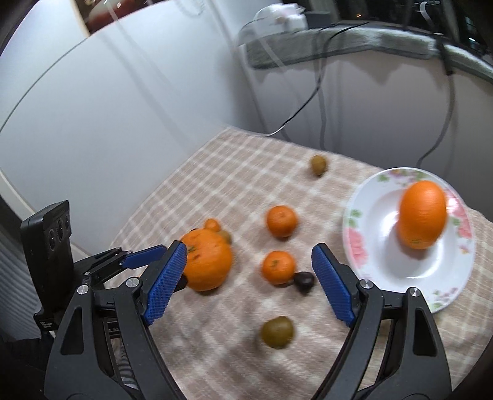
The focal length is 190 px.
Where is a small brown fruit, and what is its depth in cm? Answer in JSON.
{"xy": [319, 163], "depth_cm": 26.2}
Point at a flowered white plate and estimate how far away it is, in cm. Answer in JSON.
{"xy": [379, 261], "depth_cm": 15.6}
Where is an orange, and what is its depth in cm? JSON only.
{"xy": [279, 264], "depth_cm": 18.0}
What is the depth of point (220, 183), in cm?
33.9
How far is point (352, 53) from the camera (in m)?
0.236
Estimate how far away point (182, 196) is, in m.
0.355
